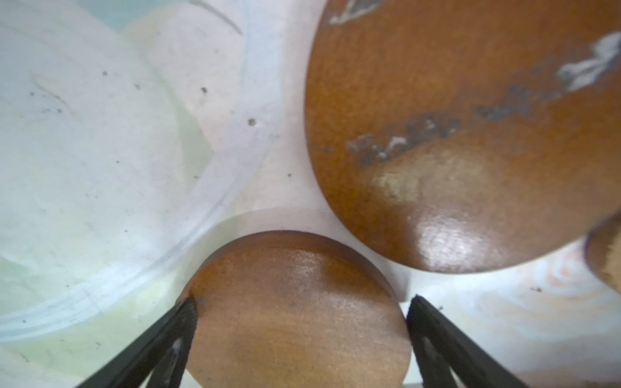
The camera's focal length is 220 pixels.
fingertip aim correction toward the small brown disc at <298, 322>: 0.002 m left, 0.001 m down.
